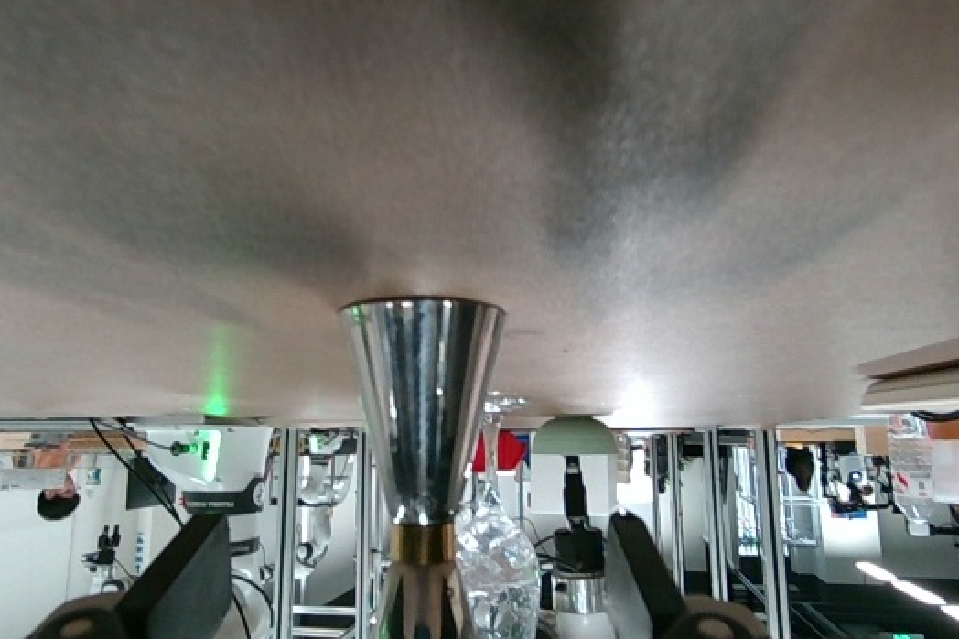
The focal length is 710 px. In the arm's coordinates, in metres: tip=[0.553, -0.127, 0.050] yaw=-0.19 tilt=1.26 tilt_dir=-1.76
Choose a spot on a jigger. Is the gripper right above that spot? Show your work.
Jigger: at (425, 350)
Spot straight below the gripper: (414, 315)
Offset right in the picture ≈ 0.003 m
Offset up in the picture ≈ 0.017 m, ignoring height (the point only appears below the landing spot because of the viewpoint)
Picture right, in the arm's axes = (cos(yaw), sin(yaw)) = (cos(-0.19), sin(-0.19)) = (0.982, -0.189)
Picture up, in the arm's axes = (-sin(yaw), cos(yaw)) = (0.189, 0.982)
Move = offset right * picture right + offset up * picture up = 0.003 * (0.982, -0.189) + 0.017 * (0.189, 0.982) = (0.006, 0.016) m
Goal = tip + move = (0.553, -0.127) + (0.006, 0.016) = (0.559, -0.111) m
Length of the move = sqrt(0.006^2 + 0.016^2) = 0.017 m
Lined up (within 0.02 m)? 0.017 < 0.02, so yes
